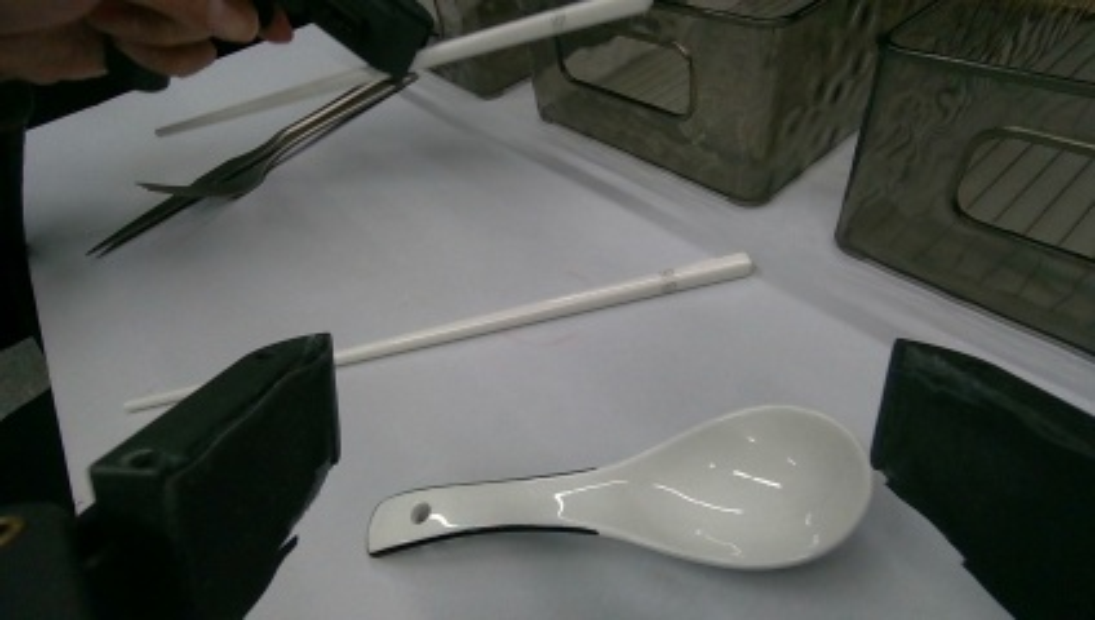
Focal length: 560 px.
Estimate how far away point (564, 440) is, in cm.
17.5
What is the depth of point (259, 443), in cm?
6.8
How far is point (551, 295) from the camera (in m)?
0.220
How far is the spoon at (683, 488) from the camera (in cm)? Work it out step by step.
Real size ≈ 10.9 cm
Endpoints: (442, 488), (871, 488)
Size in the image = 871 - 442 = 429 px
Depth = focal length * real size / size in the image = 560 * 10.9 / 429 = 14.2 cm
